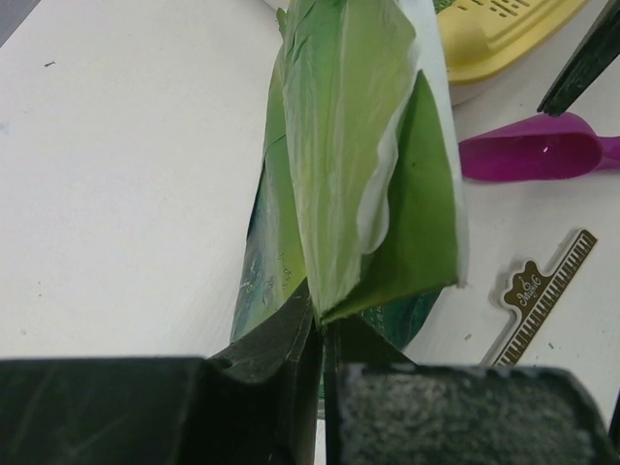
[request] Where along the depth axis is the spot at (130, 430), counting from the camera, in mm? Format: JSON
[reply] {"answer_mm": 31}
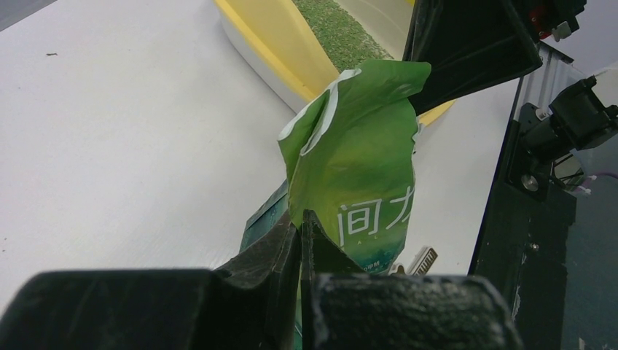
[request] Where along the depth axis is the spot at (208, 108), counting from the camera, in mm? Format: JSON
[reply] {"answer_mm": 437}
